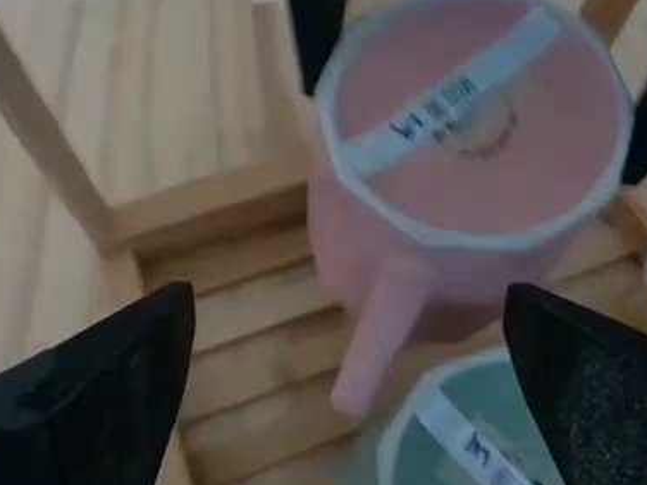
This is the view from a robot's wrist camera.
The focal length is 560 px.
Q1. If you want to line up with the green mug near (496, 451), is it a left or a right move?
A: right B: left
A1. A: right

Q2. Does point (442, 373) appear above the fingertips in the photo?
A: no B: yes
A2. A: no

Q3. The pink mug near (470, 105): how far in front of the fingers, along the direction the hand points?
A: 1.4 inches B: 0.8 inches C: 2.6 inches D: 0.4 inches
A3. A: 1.4 inches

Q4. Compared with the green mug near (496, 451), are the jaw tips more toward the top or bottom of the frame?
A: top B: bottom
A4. A: top

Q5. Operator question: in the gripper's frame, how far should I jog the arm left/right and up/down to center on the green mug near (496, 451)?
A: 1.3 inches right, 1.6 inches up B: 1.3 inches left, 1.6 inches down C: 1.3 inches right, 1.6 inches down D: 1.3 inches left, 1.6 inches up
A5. C: 1.3 inches right, 1.6 inches down

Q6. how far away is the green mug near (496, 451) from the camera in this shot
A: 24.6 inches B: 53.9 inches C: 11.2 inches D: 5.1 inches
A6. D: 5.1 inches

